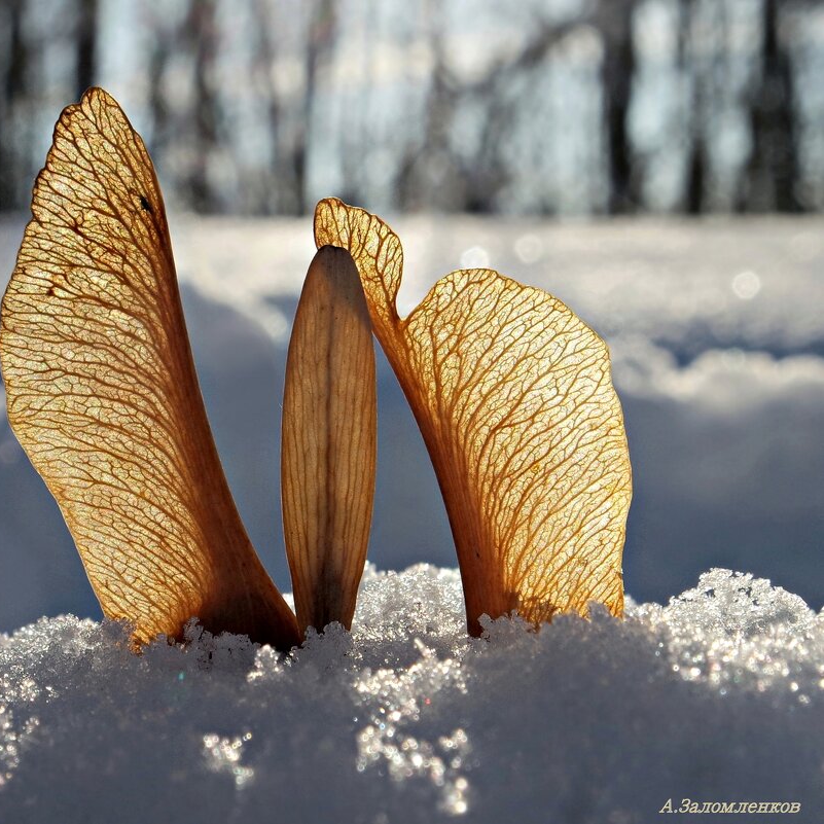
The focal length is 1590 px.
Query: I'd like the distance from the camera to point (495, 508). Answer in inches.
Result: 4.0 inches
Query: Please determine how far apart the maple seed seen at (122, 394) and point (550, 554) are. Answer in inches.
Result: 1.1 inches
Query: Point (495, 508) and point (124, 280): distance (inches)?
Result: 1.1 inches
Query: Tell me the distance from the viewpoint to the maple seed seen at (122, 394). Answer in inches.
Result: 4.0 inches
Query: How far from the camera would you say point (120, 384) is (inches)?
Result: 4.0 inches
